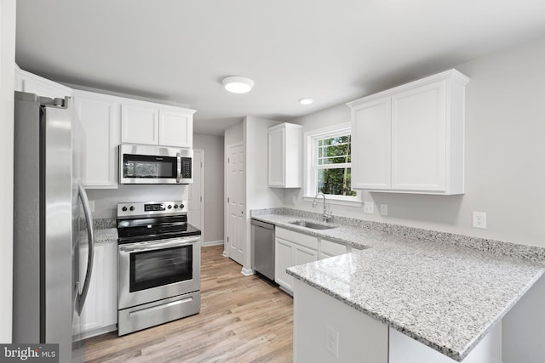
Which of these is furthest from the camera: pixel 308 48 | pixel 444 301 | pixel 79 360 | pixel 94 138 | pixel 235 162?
pixel 235 162

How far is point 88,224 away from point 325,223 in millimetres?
2622

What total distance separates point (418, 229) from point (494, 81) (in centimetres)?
134

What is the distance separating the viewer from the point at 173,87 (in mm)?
2715

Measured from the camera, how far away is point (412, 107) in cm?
217

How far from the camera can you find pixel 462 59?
2.06 m

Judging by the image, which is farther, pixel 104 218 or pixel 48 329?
pixel 104 218

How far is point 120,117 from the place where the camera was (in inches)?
104

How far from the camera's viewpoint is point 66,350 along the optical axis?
1.00 m

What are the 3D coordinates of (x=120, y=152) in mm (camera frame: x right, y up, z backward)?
(-1550, 295, -2611)

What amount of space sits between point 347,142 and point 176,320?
2.84 meters

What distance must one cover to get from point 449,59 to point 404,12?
2.79 feet

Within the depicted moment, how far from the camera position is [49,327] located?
2.95 feet

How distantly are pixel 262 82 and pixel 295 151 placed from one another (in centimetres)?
144

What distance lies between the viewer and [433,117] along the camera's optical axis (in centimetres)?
205

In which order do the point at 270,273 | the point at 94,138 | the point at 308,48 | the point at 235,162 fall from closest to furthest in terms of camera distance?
the point at 308,48, the point at 94,138, the point at 270,273, the point at 235,162

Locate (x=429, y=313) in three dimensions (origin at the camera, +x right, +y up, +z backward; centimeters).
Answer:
(64, -54, -105)

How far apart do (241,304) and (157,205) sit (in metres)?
1.50

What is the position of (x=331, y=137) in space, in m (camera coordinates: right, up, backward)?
(0.82, 0.61, -3.54)

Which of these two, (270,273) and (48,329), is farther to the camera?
(270,273)

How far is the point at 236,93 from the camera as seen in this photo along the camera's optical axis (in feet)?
9.45

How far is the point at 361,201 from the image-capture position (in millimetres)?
2980
